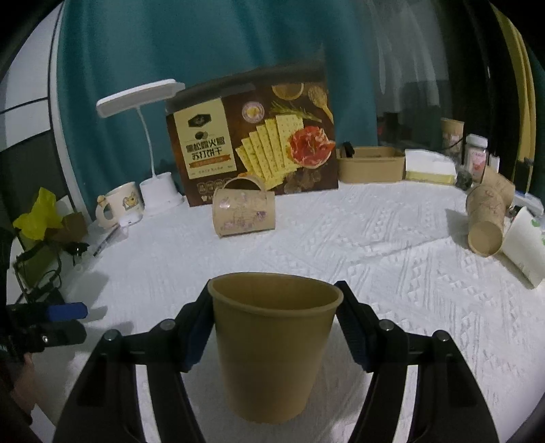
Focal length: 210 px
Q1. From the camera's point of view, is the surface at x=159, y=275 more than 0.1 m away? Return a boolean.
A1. true

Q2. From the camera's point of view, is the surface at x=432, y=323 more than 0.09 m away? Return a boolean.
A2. true

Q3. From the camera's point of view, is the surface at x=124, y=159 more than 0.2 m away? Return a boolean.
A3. true

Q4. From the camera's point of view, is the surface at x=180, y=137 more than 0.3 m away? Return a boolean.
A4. true

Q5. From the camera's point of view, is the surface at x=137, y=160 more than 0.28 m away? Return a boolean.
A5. true

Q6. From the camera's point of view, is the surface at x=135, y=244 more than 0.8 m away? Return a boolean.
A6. false

